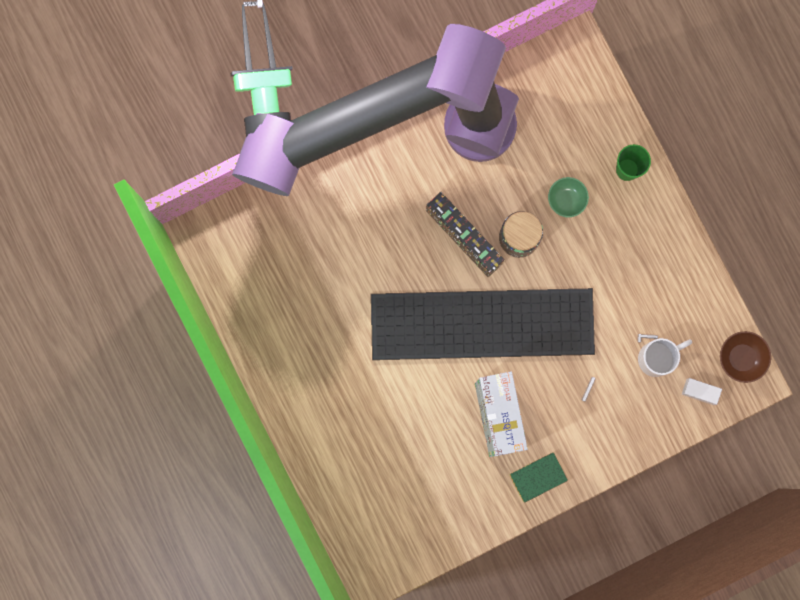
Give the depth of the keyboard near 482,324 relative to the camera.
Approximately 11.9 feet.

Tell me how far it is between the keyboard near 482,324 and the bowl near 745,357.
Approximately 1.7 feet.

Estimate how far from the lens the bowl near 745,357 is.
Approximately 11.9 feet.

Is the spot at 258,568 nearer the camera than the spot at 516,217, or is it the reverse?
The spot at 516,217.

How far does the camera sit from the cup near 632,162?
Approximately 12.0 feet.

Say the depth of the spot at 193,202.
Approximately 11.8 feet.

